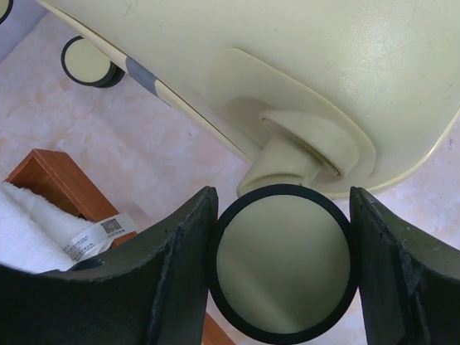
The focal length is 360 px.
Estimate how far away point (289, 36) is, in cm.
14.6
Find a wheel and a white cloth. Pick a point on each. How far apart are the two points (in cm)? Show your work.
Wheel: pixel (91, 70), depth ≈ 41.4 cm
White cloth: pixel (16, 230), depth ≈ 32.5 cm
Difference in the image plane ≈ 16.7 cm
Depth difference = 41.4 - 32.5 = 8.9 cm
Total distance = √(difference in the image plane² + depth difference²) = √(16.7² + 8.9²) = 18.9 cm
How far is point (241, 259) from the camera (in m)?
0.126
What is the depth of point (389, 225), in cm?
9.8
